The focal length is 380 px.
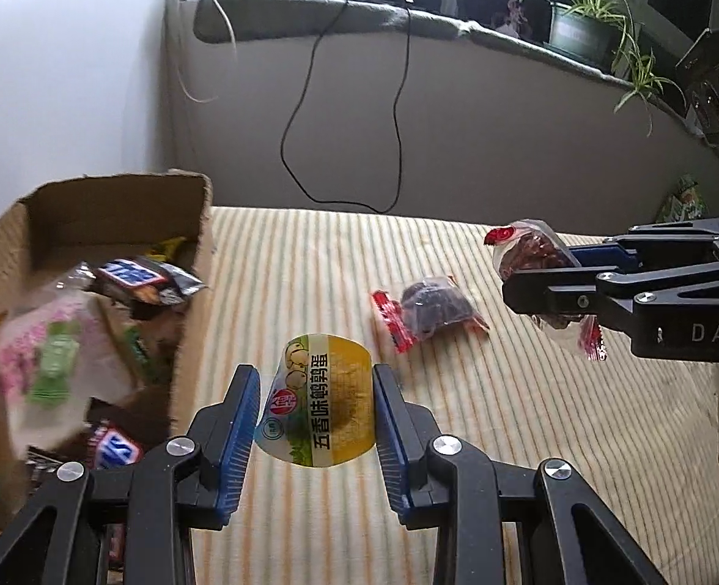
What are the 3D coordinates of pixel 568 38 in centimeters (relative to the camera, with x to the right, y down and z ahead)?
(43.8, -49.1, 53.8)

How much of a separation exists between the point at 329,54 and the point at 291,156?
18.1cm

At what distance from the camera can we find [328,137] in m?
0.571

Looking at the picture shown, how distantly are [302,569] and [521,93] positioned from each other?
69.8 centimetres

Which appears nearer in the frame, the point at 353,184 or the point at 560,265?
the point at 560,265

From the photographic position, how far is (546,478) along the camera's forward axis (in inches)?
2.67

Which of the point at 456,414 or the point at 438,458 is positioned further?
the point at 456,414

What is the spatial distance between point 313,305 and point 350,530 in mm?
150

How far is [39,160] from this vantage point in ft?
0.718

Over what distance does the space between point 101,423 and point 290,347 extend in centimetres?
9.3

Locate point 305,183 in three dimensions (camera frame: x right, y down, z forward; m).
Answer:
(-0.091, -0.186, 0.623)

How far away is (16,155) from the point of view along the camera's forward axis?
187 mm

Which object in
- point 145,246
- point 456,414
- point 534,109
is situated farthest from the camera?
point 534,109

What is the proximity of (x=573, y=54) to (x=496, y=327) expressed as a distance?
0.646 metres

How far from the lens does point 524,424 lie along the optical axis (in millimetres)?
214

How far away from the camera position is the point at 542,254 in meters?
0.160

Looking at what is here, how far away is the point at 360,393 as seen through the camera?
4.29 inches

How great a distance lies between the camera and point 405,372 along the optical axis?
0.753ft

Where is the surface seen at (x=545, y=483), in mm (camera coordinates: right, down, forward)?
(41, 41, 66)

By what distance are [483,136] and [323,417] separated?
63.2 centimetres

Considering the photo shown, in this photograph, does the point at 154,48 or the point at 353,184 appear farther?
the point at 353,184

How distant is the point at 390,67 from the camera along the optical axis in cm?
50.3

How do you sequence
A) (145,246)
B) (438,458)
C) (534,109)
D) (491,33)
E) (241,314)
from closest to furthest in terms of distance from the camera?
(438,458) < (241,314) < (145,246) < (491,33) < (534,109)
